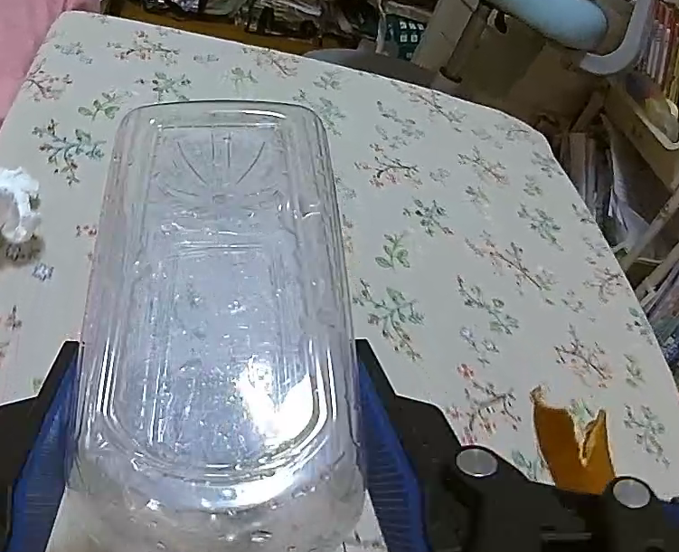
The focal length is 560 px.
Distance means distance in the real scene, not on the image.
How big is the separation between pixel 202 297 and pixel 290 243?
0.021 metres

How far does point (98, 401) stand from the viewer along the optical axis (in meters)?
0.090

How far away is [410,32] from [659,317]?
1038 millimetres

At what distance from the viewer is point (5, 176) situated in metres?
0.227

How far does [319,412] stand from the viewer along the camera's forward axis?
0.100 meters

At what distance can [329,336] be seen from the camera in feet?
0.345

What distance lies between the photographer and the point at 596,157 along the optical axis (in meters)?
1.030

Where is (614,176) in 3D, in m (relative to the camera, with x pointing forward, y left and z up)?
(1.001, -0.555, 0.176)

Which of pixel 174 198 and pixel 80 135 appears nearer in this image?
pixel 174 198

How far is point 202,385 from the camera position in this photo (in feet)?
0.308

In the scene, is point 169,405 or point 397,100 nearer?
point 169,405

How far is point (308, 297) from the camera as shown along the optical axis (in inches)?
4.19

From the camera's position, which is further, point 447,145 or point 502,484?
point 447,145

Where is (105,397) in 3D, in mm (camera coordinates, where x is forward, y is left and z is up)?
(90, 40, -22)

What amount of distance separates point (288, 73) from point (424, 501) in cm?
42.9

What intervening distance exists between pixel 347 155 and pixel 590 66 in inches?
22.89

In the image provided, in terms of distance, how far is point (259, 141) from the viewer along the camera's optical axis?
12.5 cm

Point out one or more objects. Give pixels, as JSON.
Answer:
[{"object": "clear plastic bottle", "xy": [216, 349]}]
